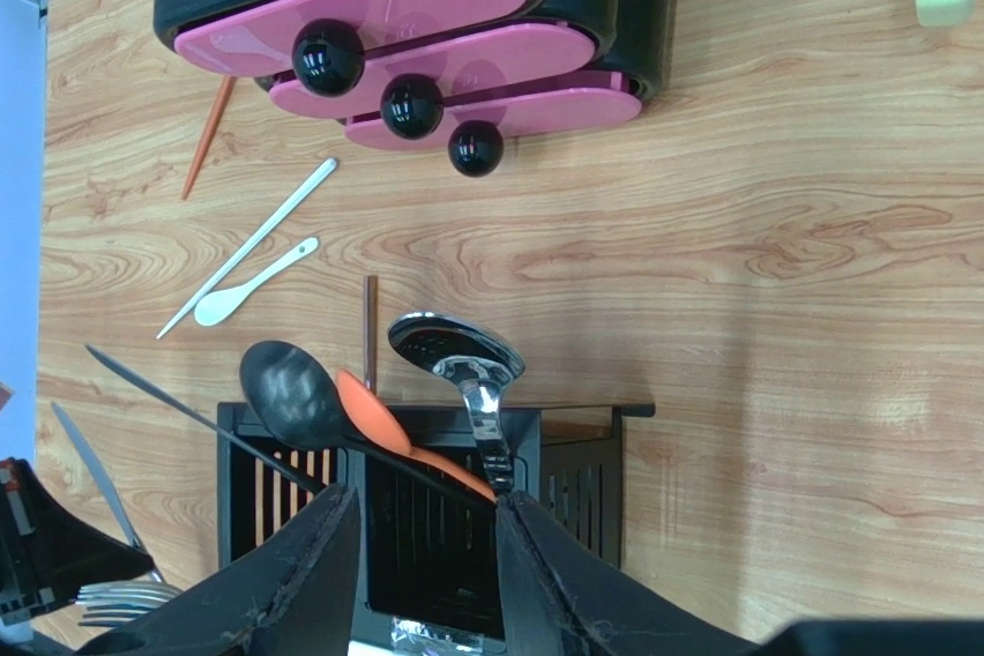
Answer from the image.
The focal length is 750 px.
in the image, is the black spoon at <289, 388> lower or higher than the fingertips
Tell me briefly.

The black spoon at <289, 388> is higher in the image.

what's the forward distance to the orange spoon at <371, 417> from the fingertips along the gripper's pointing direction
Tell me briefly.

Something like 4 inches.

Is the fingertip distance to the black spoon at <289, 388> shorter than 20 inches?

Yes.

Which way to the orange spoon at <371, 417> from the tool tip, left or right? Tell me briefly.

Confirmed: left.

